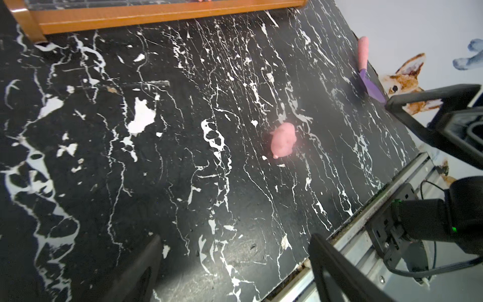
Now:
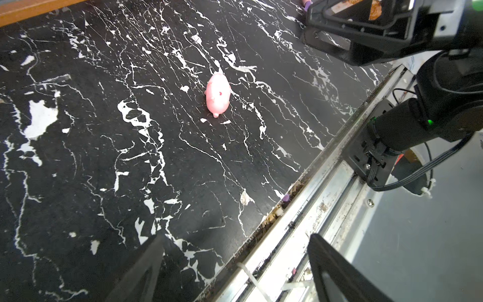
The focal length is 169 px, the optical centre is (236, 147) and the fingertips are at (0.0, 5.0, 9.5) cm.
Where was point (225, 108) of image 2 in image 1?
[286, 154]
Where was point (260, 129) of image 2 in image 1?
[306, 180]
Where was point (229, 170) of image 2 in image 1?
[276, 212]
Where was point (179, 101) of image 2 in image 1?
[248, 133]
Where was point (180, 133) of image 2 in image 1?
[244, 164]
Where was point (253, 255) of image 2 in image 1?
[283, 298]
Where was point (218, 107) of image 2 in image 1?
[281, 152]
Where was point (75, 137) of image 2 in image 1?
[165, 143]
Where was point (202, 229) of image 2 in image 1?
[248, 261]
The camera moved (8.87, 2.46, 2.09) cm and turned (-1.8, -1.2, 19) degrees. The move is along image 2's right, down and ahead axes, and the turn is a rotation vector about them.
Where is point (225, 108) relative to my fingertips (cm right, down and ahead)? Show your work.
In image 1: (286, 154)
Lens distortion: small
Without the rotation = (286, 154) rotated by (1.8, 1.2, -19) degrees = (289, 131)
Parallax in x = 289 − 225 = 64 px
Pixels from centre = 289 − 236 = 53 px
Depth = (focal length × move right − pixels from centre × move ahead) ÷ parallax = (169 × 8.87 − 53 × 2.09) ÷ 64 = (1499.03 − 110.77) ÷ 64 = 1388.26 ÷ 64 = 21.7 cm
Right of the camera ≈ -1.3 cm
Down from the camera ≈ -4.7 cm
Offset = (right, down, depth) − fingertips = (-1.3, -4.7, 21.7) − (0.0, 5.0, 9.5) = (-1.3, -9.7, 12.2) cm
Is that point where the fingertips would close? no
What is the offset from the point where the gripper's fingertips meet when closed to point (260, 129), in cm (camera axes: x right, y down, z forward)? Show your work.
In image 1: (306, 180)
Lens distortion: small
Without the rotation = (306, 180) rotated by (1.8, 1.2, -19) degrees = (316, 150)
Parallax in x = 316 − 260 = 56 px
Pixels from centre = 316 − 236 = 80 px
Depth = (focal length × move right − pixels from centre × move ahead) ÷ parallax = (169 × 8.87 − 80 × 2.09) ÷ 56 = (1499.03 − 167.2) ÷ 56 = 1331.83 ÷ 56 = 23.8 cm
Right of the camera ≈ 3.4 cm
Down from the camera ≈ -2.3 cm
Offset = (right, down, depth) − fingertips = (3.4, -2.3, 23.8) − (0.0, 5.0, 9.5) = (3.4, -7.3, 14.3) cm
Is that point where the fingertips would close? no
